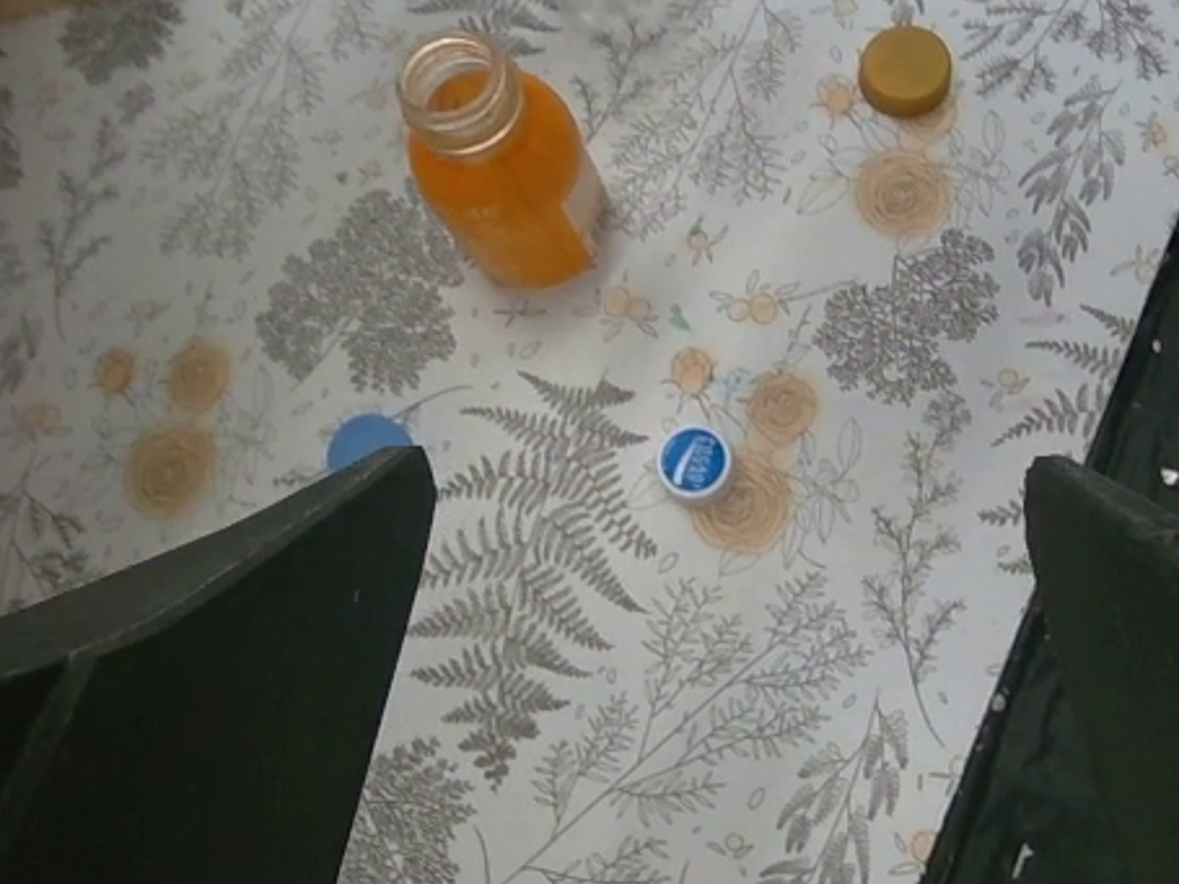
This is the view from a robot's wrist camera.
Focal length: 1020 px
With x counting up from the image's left edge, would assigning the golden-brown cap at (900, 68)'s x to the bottle at (503, 167) by mistake give an x that is too large or too small?
too large
Which way in the image should the golden-brown cap at (900, 68) be dragged so it ends up nearer the bottle at (503, 167), left or right?
left
